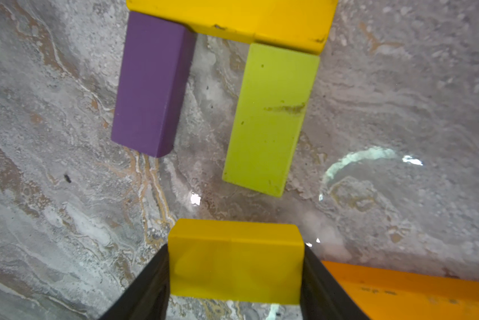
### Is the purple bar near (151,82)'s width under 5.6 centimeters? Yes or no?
yes

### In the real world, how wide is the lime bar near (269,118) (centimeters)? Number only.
3.0

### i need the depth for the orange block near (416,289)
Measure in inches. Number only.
3.6

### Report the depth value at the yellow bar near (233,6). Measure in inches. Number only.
3.1

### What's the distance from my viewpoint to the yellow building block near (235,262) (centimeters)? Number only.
8.4

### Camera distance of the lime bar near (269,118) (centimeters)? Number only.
8.5

